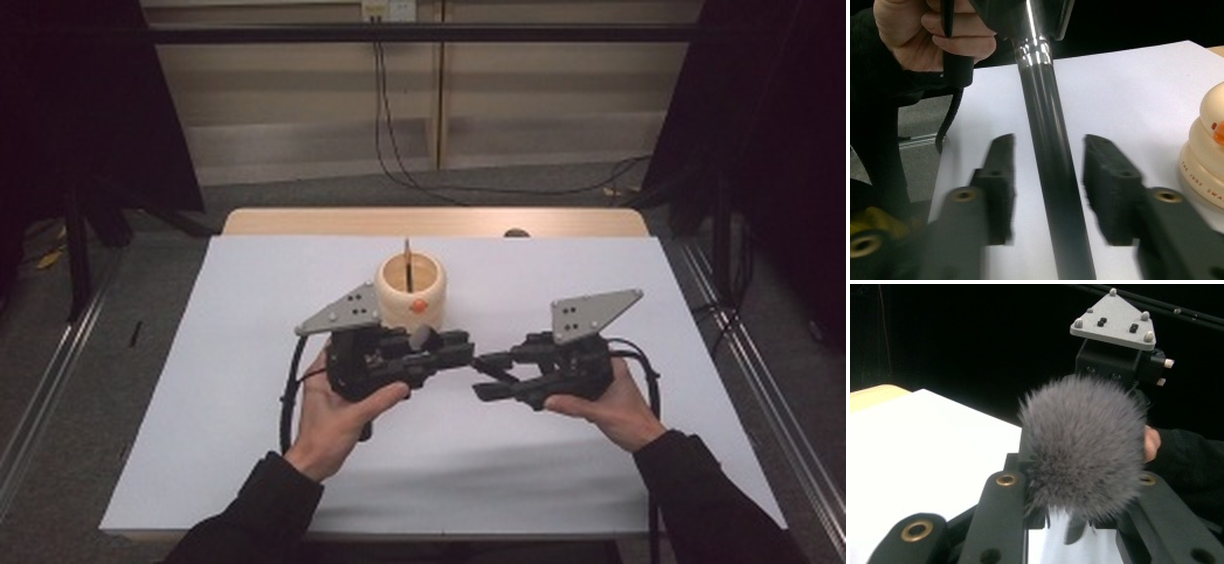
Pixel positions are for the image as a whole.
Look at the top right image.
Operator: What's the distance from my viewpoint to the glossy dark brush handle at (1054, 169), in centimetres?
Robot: Looking through the camera, the glossy dark brush handle at (1054, 169) is about 8.8 centimetres away.
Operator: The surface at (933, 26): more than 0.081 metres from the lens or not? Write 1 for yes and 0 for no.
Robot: 1
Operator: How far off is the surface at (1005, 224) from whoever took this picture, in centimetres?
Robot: The distance from the camera to the surface at (1005, 224) is 8.1 centimetres.
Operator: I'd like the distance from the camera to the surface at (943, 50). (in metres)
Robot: The surface at (943, 50) sits 0.218 metres from the camera.
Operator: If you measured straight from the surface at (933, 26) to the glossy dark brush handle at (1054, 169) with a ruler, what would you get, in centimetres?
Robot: The direct distance between the surface at (933, 26) and the glossy dark brush handle at (1054, 169) works out to 16.5 centimetres.
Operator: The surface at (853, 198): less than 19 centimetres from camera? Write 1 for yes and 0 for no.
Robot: 0
